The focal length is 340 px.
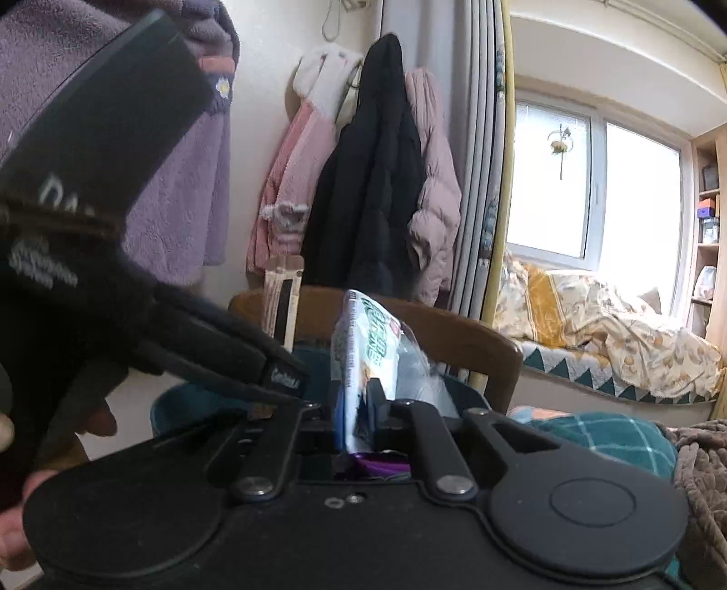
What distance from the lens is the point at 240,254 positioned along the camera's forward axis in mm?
1068

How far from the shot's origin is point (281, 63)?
38.13 inches

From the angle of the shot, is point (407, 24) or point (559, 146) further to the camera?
point (559, 146)

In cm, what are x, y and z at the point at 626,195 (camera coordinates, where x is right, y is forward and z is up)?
(179.9, 163.6, 77.0)

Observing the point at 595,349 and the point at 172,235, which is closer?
the point at 172,235

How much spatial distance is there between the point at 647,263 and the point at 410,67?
1.956m

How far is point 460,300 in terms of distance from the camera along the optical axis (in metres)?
1.226

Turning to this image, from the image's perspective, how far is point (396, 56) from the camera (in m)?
0.890

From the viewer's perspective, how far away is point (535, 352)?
1305mm

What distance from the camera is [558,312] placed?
1.412 m

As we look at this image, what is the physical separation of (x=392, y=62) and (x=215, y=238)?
31.63 inches

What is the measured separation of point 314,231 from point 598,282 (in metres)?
1.467

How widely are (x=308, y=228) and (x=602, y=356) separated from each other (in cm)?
135.8

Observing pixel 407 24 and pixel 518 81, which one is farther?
pixel 518 81

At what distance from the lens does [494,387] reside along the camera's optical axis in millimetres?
434

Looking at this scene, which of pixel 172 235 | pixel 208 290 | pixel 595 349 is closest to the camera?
pixel 172 235

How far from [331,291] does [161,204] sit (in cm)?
37.4

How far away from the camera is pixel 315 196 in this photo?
1036mm

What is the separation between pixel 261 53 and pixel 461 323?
1069 millimetres

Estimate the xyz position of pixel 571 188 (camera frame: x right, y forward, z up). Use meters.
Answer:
(1.363, 1.749, 0.778)

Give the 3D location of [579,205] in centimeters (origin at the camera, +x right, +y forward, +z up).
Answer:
(141.2, 175.7, 67.1)

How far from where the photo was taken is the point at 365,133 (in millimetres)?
893

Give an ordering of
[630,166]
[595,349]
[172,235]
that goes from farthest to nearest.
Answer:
1. [630,166]
2. [595,349]
3. [172,235]
